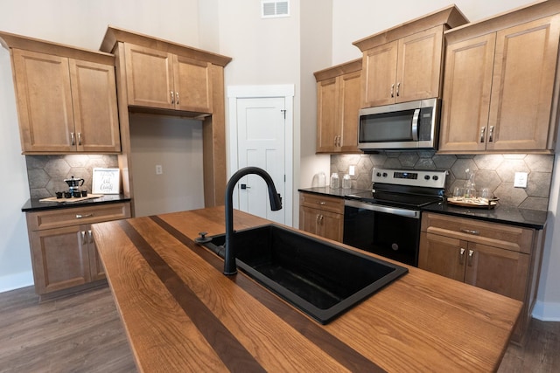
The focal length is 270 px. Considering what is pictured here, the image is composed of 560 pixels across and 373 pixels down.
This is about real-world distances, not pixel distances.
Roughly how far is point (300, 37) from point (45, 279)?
3617 millimetres

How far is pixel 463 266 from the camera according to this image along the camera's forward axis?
2.02 m

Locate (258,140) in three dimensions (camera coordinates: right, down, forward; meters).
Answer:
(-0.27, -0.57, 3.35)

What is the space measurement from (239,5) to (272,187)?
312 centimetres

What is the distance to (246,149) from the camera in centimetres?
337

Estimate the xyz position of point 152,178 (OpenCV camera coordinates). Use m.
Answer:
(-1.64, -0.10, 3.48)

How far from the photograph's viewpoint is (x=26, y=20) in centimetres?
265

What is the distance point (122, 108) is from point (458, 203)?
3273 mm

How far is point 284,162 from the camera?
3297mm

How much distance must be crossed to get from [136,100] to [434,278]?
2.96 metres

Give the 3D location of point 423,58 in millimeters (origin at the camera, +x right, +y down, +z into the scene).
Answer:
(1247, -1121, 2355)

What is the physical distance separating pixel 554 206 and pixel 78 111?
4.24 meters

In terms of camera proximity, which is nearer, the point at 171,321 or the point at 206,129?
the point at 171,321

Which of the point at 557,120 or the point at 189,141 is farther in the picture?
the point at 189,141

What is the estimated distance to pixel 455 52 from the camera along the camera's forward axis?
7.25 ft

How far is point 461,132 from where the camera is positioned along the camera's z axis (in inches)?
88.0

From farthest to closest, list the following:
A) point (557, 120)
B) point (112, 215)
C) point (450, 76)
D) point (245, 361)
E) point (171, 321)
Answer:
point (112, 215) → point (450, 76) → point (557, 120) → point (171, 321) → point (245, 361)

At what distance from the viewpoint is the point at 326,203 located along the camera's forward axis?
3039mm

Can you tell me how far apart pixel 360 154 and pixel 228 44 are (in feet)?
6.86

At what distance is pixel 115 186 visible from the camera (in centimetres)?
305

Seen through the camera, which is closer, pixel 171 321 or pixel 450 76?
pixel 171 321

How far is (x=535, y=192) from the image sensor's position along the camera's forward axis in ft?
7.02

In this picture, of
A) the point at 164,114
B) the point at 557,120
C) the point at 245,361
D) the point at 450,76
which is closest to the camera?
the point at 245,361
